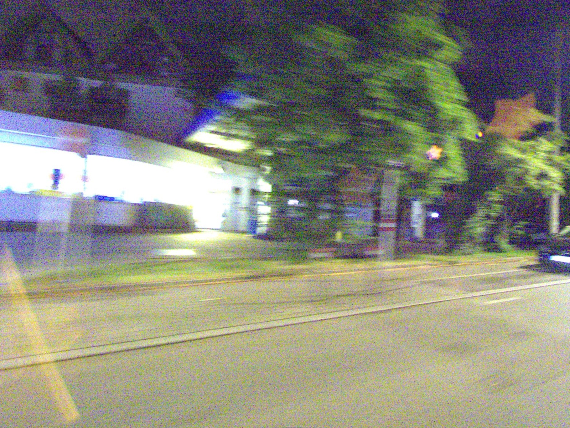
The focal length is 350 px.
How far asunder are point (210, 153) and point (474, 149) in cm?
1460

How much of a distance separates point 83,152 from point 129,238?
22.1 ft

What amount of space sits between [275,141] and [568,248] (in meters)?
8.86

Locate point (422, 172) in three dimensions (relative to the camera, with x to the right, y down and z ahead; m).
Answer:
(3.39, -0.98, 8.59)

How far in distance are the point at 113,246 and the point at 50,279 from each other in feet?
15.7

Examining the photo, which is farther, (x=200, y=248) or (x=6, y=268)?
(x=200, y=248)

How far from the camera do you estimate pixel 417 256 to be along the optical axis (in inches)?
431

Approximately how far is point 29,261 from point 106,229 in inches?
264

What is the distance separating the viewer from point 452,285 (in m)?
7.38

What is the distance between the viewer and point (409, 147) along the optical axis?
6.98 metres

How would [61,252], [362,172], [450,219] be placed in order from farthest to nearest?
1. [450,219]
2. [362,172]
3. [61,252]

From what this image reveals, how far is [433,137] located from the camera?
8.57 m

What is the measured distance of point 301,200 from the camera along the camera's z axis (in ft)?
32.3

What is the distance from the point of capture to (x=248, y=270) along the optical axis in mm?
8085

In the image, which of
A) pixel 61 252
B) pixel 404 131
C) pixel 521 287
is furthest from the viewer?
pixel 61 252

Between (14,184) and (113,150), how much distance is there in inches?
152

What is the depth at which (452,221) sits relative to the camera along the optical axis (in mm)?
12494

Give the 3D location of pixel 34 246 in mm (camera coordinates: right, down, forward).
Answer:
(-7224, 913, 10298)

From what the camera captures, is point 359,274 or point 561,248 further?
point 561,248

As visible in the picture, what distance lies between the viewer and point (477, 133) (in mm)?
11049

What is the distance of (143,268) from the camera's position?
7.76m

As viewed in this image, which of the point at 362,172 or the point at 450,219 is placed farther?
the point at 450,219

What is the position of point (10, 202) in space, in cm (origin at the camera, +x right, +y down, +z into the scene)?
(-1097, -43, 1433)
